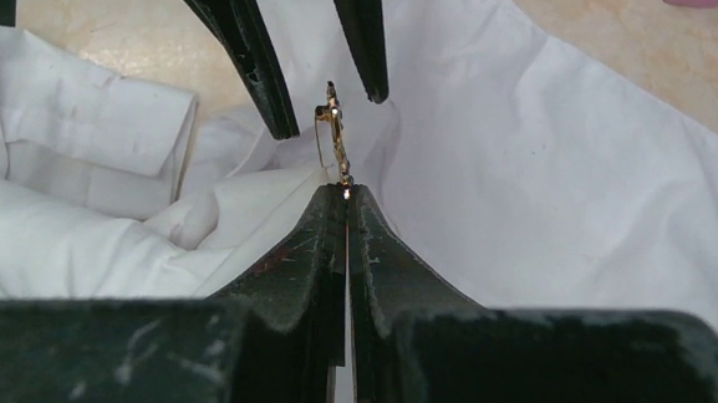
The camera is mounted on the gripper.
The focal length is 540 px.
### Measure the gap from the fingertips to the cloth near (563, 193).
31.2 centimetres

